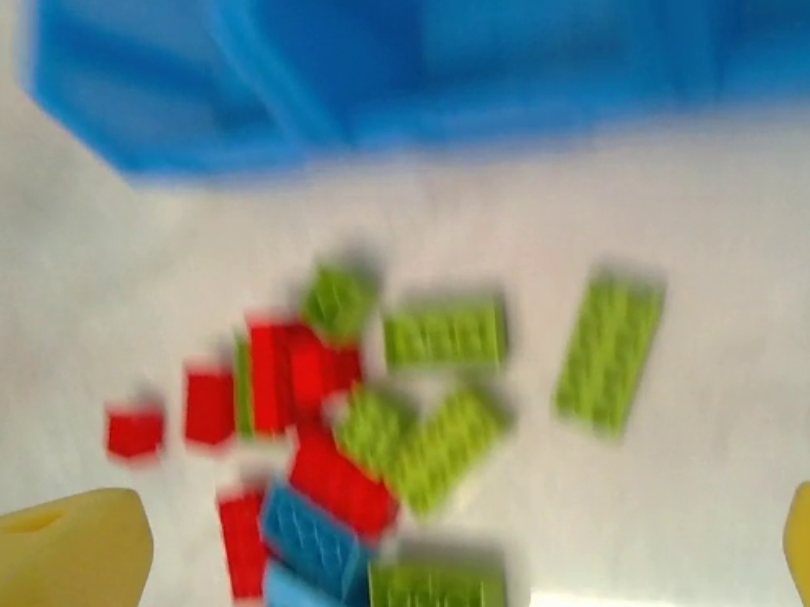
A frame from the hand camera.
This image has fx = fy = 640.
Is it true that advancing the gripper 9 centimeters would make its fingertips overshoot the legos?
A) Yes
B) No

B

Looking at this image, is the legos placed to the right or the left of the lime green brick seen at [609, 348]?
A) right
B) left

B

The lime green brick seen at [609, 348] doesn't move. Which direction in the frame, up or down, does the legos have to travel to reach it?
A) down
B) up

B

